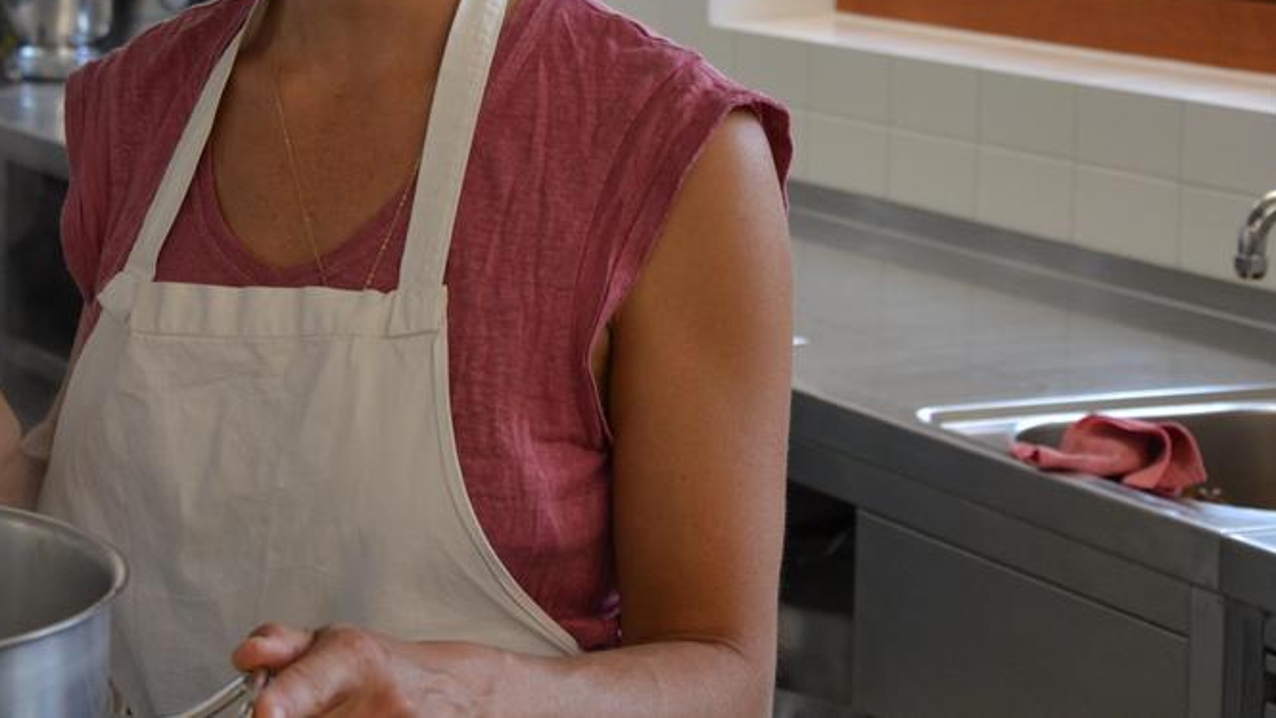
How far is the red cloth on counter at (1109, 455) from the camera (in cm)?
189.3
